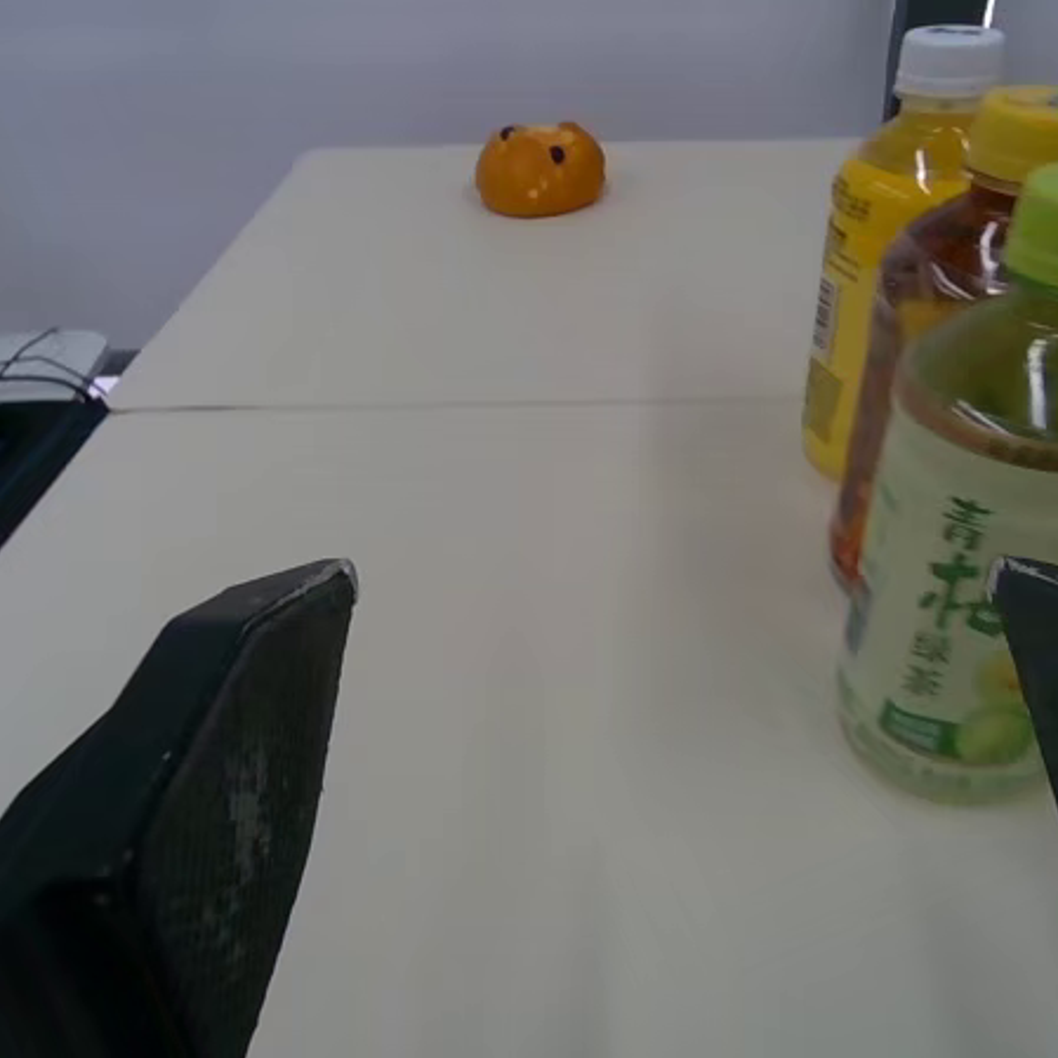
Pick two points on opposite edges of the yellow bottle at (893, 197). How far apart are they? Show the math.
Physical size ≈ 13.9 cm
Edges: (803, 405), (968, 27)
Size in the image = √((968 − 803)² + (405 − 27)²) = 412 px
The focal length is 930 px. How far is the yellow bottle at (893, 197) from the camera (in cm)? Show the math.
Depth = focal length × physical size / size in the image = 930 × 13.9 / 412 = 31.4 cm
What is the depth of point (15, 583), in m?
0.33
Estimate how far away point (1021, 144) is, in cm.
21.7
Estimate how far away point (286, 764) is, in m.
0.08
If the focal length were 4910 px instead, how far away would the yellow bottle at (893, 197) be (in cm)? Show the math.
Depth = focal length × physical size / size in the image = 4910 × 13.9 / 412 = 165.7 cm
